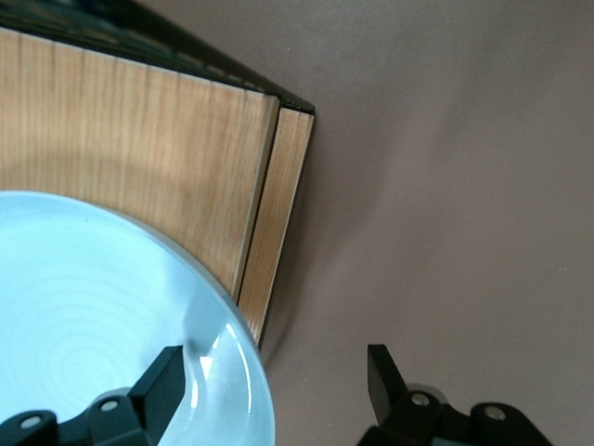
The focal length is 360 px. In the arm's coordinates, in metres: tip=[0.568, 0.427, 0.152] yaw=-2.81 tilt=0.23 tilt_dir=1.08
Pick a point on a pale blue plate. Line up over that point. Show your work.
Pale blue plate: pixel (84, 308)
Going straight down, the gripper lands at: (275, 355)
Offset right in the picture ≈ -0.083 m
Offset up in the picture ≈ 0.024 m
Picture right, in the arm's axes = (cos(yaw), sin(yaw)) = (cos(-2.81), sin(-2.81)) = (-0.946, -0.326)
Picture up, in the arm's axes = (-sin(yaw), cos(yaw)) = (0.326, -0.946)
Move = offset right × picture right + offset up × picture up = -0.083 × (-0.946, -0.326) + 0.024 × (0.326, -0.946) = (0.086, 0.004) m
Goal = tip + move = (0.568, 0.427) + (0.086, 0.004) = (0.654, 0.431) m
Distance to move = √(0.086² + 0.004²) = 0.086 m
Already lined up (within 0.02 m)? 0.086 ≥ 0.02, so no
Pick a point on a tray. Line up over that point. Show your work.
Tray: pixel (140, 139)
Going straight down, the gripper lands at: (275, 355)
Offset right in the picture ≈ -0.048 m
Offset up in the picture ≈ 0.096 m
Picture right, in the arm's axes = (cos(yaw), sin(yaw)) = (cos(-2.81), sin(-2.81)) = (-0.946, -0.326)
Picture up, in the arm's axes = (-sin(yaw), cos(yaw)) = (0.326, -0.946)
Move = offset right × picture right + offset up × picture up = -0.048 × (-0.946, -0.326) + 0.096 × (0.326, -0.946) = (0.077, -0.075) m
Goal = tip + move = (0.568, 0.427) + (0.077, -0.075) = (0.645, 0.352) m
Distance to move = √(0.077² + (-0.075)²) = 0.107 m
Already lined up (within 0.02 m)? 0.107 ≥ 0.02, so no
